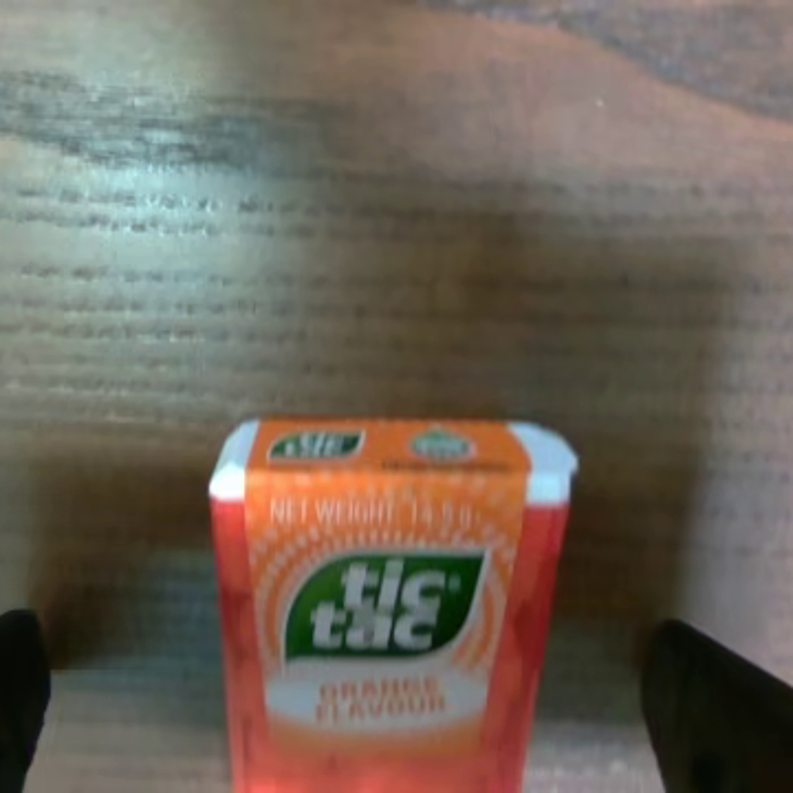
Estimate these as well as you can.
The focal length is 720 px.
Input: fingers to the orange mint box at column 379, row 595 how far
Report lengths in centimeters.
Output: 2.4
